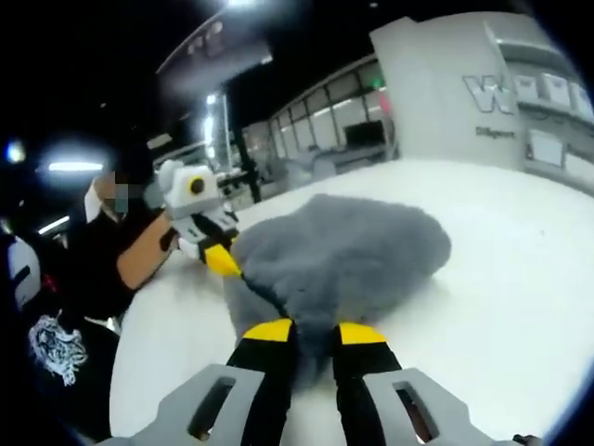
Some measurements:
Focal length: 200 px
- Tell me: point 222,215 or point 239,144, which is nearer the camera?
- Point 222,215.
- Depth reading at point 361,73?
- 276.1 centimetres.
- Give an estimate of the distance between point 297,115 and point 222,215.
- 532.2 centimetres.
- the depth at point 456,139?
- 171.6 centimetres.
